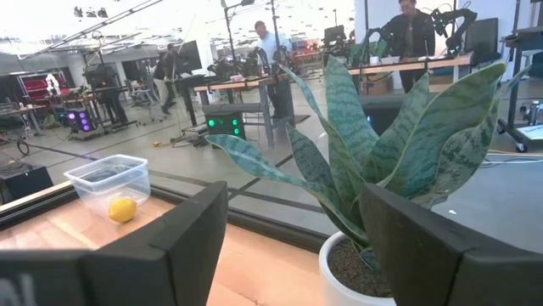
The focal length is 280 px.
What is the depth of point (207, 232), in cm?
8.0
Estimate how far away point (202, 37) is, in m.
4.360
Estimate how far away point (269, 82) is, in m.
3.351
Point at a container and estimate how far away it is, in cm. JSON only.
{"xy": [109, 182], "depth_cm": 56.4}
